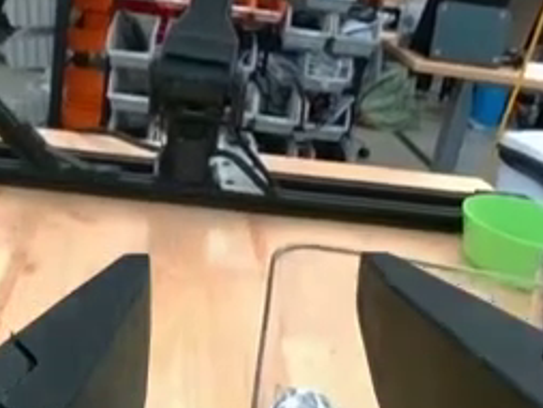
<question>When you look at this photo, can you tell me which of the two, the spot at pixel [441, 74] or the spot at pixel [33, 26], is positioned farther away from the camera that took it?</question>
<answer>The spot at pixel [33, 26]</answer>
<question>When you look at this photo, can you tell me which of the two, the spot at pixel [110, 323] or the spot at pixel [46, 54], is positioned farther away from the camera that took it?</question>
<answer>The spot at pixel [46, 54]</answer>
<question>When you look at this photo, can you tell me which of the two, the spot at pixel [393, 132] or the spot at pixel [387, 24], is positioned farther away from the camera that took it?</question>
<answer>The spot at pixel [393, 132]</answer>
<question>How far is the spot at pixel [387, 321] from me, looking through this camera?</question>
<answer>0.3 feet</answer>
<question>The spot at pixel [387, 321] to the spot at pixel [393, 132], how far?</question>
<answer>13.0 feet</answer>
